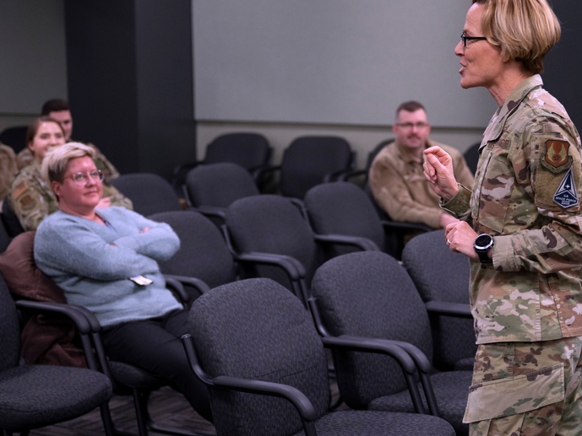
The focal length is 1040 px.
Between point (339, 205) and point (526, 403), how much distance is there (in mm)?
2991

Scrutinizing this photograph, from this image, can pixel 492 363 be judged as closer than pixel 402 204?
Yes

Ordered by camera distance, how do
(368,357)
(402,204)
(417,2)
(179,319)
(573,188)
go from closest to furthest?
(573,188)
(368,357)
(179,319)
(402,204)
(417,2)

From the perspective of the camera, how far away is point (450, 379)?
128 inches

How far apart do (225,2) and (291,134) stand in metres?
1.08

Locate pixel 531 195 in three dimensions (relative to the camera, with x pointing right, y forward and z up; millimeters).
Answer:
(506, 2210, 48)

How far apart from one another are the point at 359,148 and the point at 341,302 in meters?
4.22

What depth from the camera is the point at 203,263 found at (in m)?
4.32

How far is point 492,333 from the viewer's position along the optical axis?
223 cm

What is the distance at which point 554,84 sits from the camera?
5792mm

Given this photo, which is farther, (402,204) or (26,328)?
(402,204)

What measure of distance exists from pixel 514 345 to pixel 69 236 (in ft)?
5.90

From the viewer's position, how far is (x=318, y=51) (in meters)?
7.29

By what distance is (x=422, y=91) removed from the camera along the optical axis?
6.93 metres

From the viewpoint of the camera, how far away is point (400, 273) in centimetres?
339

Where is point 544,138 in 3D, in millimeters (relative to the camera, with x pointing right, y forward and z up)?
(522, 2164, 164)

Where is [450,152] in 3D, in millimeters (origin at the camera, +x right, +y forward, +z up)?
(837, 5498, 346)

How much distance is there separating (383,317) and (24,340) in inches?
50.1

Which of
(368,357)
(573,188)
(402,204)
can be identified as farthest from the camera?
(402,204)

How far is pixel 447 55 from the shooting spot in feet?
22.5

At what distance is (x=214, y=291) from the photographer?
2837mm

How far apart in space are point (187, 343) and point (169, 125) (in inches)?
191

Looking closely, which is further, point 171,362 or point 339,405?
point 339,405
